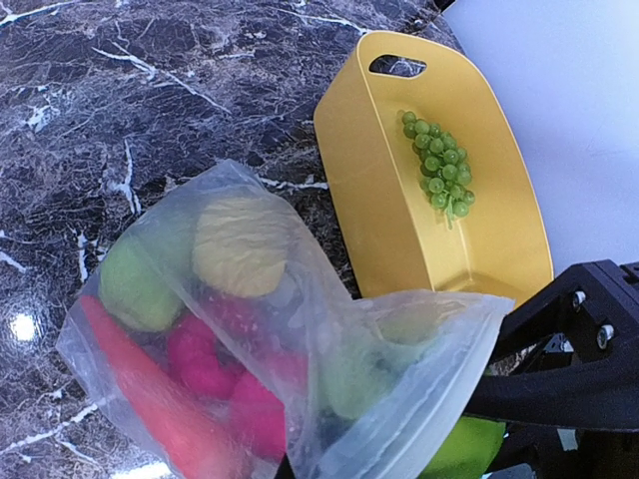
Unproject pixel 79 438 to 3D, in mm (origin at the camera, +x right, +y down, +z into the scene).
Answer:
(-186, 159, 200)

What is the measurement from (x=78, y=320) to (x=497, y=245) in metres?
0.441

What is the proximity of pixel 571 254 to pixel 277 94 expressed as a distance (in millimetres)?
631

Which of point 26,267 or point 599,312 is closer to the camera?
point 599,312

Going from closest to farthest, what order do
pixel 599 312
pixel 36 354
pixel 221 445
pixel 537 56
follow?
pixel 599 312 → pixel 221 445 → pixel 36 354 → pixel 537 56

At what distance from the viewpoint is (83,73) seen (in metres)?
0.258

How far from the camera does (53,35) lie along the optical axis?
24.6 centimetres

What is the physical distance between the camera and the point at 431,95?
38.8 cm

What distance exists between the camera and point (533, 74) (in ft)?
1.723

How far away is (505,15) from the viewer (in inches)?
20.80

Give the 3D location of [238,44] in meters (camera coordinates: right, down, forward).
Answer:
(-0.083, -0.224, 0.340)

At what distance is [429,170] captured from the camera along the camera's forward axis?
1.278ft

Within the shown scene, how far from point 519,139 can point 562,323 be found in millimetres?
654

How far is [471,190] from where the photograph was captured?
1.313 ft

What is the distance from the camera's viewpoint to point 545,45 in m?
0.483

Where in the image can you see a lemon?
(240, 244)

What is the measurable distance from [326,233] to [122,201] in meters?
0.194

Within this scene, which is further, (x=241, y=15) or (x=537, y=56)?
(x=537, y=56)
